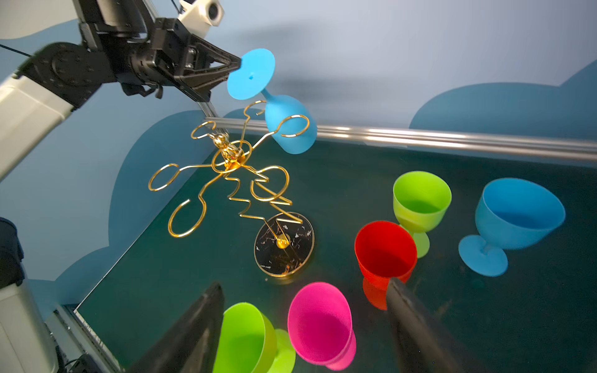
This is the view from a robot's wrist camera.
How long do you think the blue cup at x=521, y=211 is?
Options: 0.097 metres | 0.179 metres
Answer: 0.179 metres
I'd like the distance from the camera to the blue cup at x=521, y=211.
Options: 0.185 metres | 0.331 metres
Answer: 0.331 metres
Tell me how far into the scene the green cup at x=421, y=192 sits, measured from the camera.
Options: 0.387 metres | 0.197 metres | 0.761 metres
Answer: 0.387 metres
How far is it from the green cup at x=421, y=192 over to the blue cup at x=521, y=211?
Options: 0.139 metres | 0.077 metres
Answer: 0.139 metres
